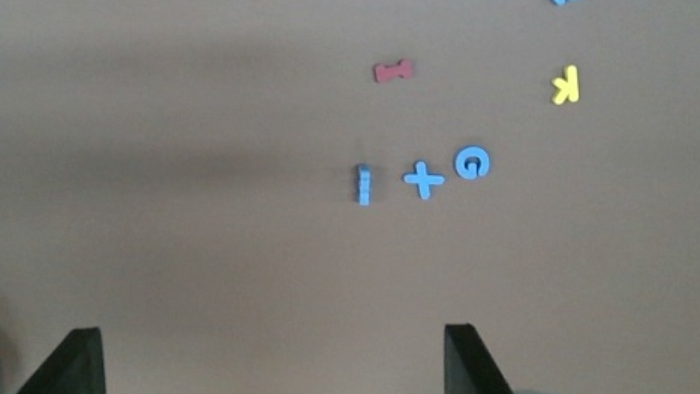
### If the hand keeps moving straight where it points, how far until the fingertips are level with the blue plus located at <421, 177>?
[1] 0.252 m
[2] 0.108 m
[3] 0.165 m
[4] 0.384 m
[4]

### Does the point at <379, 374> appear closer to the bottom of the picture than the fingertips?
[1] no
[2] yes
[2]

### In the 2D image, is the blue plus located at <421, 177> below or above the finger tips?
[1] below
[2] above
[2]

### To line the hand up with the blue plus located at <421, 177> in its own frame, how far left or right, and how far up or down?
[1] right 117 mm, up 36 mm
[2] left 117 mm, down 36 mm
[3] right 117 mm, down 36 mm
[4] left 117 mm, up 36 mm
[3]

